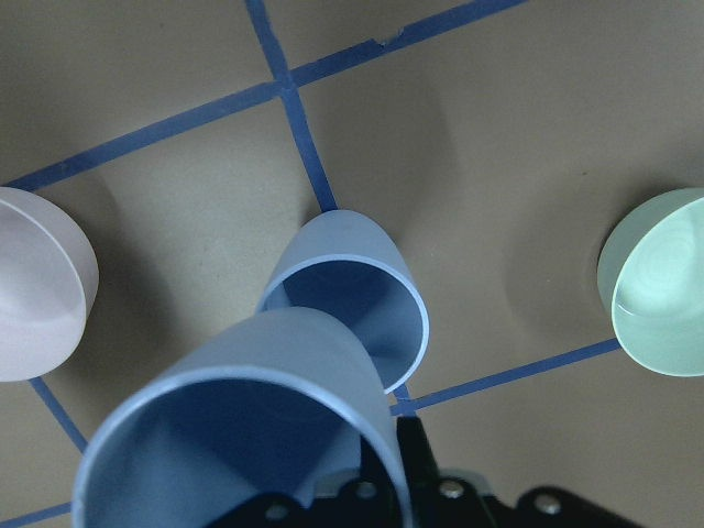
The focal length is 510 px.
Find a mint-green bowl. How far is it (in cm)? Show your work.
Position in the image: (651, 261)
Endpoints: (650, 199), (650, 369)
Size in pixels = 369 - 199 = 170 px
Real size: about 10.2 cm
Depth = focal length * real size / size in pixels = 510 * 10.2 / 170 = 30.6 cm
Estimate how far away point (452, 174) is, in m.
0.304
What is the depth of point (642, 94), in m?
0.288
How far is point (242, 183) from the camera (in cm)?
30.3
